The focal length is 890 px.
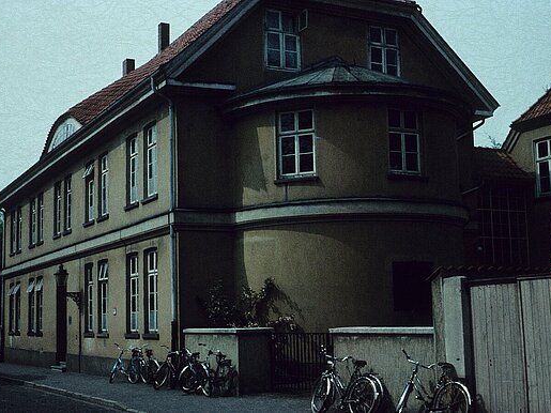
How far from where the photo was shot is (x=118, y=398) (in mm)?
18688

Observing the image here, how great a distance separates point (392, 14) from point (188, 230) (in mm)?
8710

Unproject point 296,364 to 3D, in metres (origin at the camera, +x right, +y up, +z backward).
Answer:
(0.45, -3.28, -18.50)

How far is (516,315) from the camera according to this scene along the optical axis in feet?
39.4

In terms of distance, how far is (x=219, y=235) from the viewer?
2201cm

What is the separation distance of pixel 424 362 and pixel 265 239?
26.7 feet

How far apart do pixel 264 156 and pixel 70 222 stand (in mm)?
12552

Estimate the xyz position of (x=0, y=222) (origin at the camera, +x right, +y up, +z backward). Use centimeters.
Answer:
(-2359, -133, -7665)

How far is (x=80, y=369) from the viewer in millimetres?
28636

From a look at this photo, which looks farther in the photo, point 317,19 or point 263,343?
point 317,19

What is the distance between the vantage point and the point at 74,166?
3121 cm

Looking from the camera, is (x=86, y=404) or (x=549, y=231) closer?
(x=86, y=404)

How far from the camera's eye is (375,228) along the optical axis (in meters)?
20.4

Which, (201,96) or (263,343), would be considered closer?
(263,343)

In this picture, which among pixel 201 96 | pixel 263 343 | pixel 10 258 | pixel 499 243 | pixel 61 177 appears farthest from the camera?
pixel 10 258

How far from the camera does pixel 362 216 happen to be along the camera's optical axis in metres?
20.3

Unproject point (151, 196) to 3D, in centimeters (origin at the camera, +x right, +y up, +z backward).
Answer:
(-325, 27, -2334)

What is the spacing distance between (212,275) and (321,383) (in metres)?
7.40

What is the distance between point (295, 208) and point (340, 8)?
663 cm

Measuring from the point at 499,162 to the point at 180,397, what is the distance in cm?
1481

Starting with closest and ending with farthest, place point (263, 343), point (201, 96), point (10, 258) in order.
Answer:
1. point (263, 343)
2. point (201, 96)
3. point (10, 258)

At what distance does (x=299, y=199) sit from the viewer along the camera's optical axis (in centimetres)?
2078

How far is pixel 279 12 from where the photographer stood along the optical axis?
77.9 ft
